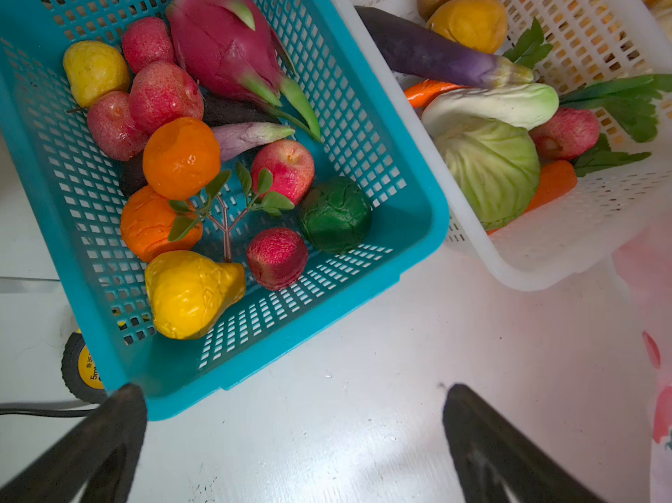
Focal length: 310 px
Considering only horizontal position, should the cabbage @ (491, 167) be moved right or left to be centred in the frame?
left
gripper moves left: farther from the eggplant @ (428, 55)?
Yes.
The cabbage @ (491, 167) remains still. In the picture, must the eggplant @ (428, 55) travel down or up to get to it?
down
